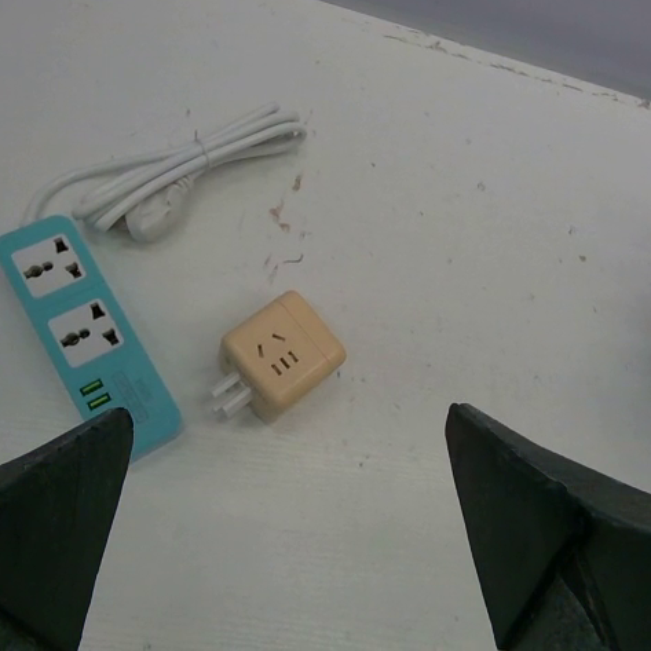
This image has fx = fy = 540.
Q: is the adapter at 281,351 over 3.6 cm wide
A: yes
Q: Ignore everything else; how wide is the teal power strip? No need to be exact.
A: 5 cm
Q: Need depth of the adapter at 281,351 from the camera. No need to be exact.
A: Its depth is about 31 cm.
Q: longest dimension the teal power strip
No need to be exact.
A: 16 cm, roughly.
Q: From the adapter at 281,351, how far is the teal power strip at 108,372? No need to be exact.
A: Straight line: 10 cm.
